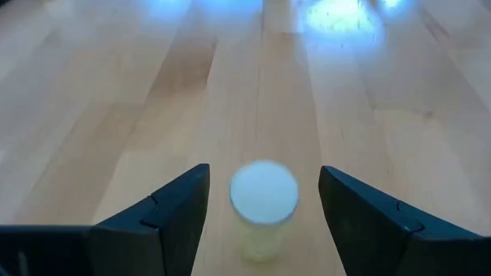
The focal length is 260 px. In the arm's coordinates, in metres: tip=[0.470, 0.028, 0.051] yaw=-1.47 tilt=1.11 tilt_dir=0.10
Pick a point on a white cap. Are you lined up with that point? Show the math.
White cap: pixel (264, 185)
Spot straight below the gripper: (266, 177)
Error right in the picture ≈ -0.002 m
Error up in the picture ≈ -0.006 m
Picture right, in the arm's axes = (cos(yaw), sin(yaw)) = (cos(-1.47), sin(-1.47)) = (0.101, -0.995)
Picture up, in the arm's axes = (-sin(yaw), cos(yaw)) = (0.995, 0.101)
Move = error right × picture right + error up × picture up = -0.002 × (0.101, -0.995) + (-0.006) × (0.995, 0.101) = (-0.006, 0.001) m
New position = tip + move = (0.470, 0.028) + (-0.006, 0.001) = (0.464, 0.029) m
Distance to move = √((-0.006)² + 0.001²) = 0.006 m
Lined up (within 0.02 m)? 0.006 < 0.02, so yes
